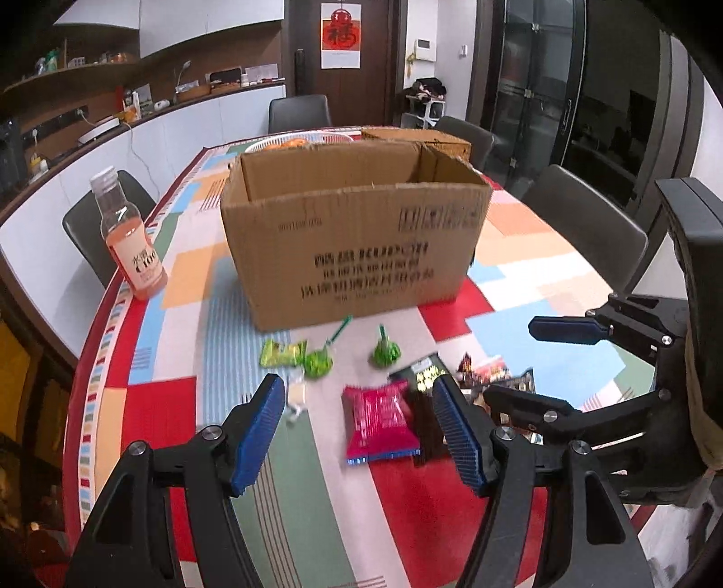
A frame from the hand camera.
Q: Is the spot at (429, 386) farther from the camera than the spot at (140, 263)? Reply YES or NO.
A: NO
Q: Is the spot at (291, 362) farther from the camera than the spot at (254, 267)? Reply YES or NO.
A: YES
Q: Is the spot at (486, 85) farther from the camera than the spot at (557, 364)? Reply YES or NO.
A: YES
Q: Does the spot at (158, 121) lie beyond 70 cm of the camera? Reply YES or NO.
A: YES
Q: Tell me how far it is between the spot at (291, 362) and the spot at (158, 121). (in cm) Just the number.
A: 197.8
